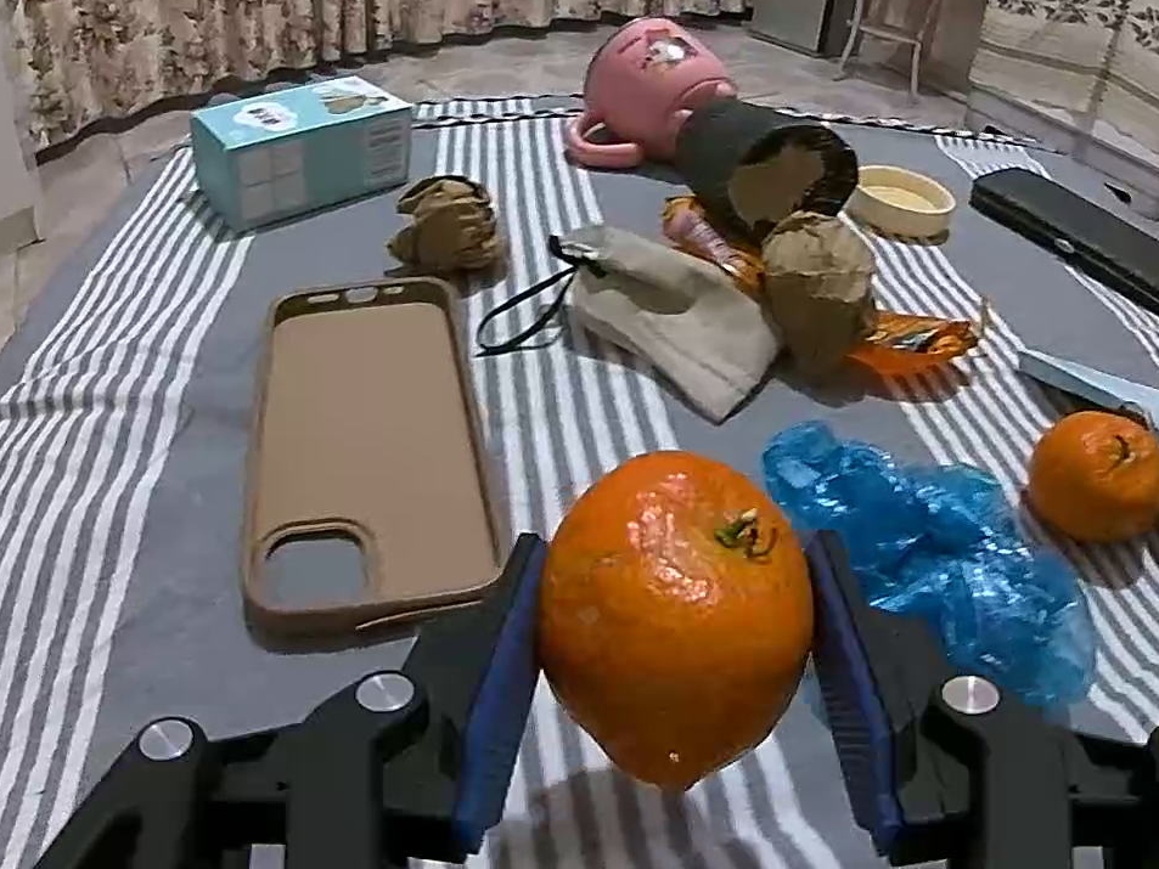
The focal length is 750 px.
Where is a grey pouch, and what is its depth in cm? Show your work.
Position in the image: (676, 314)
Edges: (565, 237), (764, 382)
Size in pixels = √((764 - 565)² + (382 - 237)²) = 246 px
Real size ≈ 9.4 cm
Distance from the camera = focal length · real size / size in pixels = 750 · 9.4 / 246 = 28.7 cm
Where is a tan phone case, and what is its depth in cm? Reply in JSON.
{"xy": [366, 447], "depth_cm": 22.2}
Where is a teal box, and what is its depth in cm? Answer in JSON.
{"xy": [302, 150], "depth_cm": 32.9}
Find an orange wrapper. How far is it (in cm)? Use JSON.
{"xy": [920, 340], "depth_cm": 28.9}
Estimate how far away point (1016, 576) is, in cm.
16.7
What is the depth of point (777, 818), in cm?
14.7
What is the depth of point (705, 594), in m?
0.10
